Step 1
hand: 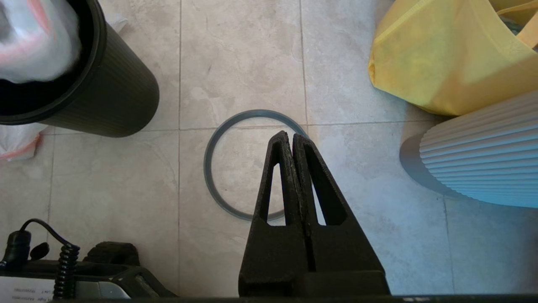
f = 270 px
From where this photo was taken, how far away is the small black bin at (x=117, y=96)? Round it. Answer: ~48 centimeters
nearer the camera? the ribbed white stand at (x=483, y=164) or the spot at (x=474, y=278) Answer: The ribbed white stand at (x=483, y=164)
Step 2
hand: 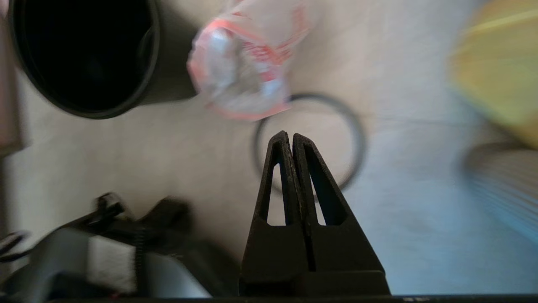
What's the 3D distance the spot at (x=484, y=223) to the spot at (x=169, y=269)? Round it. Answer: ~67 centimeters
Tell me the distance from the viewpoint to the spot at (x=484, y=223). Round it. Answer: ~59 centimeters
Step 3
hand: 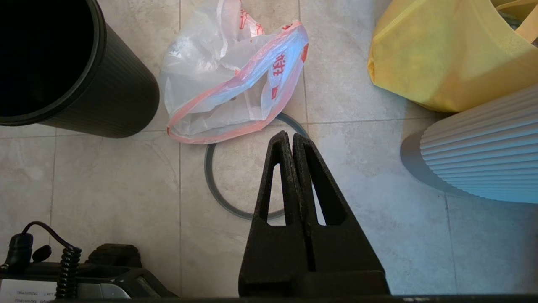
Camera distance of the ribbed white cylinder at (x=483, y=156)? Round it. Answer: ~38 centimeters
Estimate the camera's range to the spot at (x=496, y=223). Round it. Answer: ~61 centimeters
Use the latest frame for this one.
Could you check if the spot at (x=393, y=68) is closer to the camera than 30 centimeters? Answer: No
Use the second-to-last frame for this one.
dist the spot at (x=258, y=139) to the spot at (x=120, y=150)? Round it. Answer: ~39 centimeters
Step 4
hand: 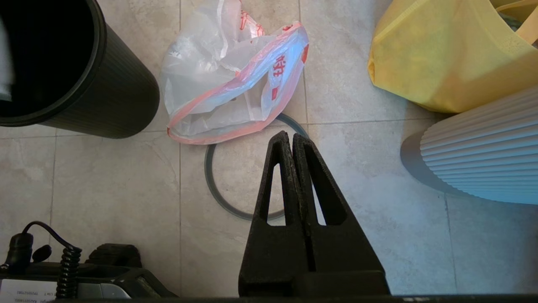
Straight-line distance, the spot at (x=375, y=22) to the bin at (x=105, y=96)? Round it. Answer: ~63 centimeters
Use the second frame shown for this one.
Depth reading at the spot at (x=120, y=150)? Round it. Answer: ~72 centimeters
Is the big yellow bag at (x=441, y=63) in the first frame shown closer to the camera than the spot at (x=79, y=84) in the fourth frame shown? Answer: No
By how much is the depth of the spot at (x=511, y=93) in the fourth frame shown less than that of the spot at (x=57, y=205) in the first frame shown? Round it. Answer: 24 centimeters
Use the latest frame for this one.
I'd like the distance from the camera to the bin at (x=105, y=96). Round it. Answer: ~45 centimeters
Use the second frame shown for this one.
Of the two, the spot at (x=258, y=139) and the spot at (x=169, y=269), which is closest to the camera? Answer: The spot at (x=169, y=269)
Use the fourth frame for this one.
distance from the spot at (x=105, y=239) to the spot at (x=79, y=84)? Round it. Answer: ~39 centimeters
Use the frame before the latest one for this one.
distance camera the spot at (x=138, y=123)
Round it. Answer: ~61 centimeters
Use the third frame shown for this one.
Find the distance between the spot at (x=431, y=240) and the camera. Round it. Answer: ~60 centimeters
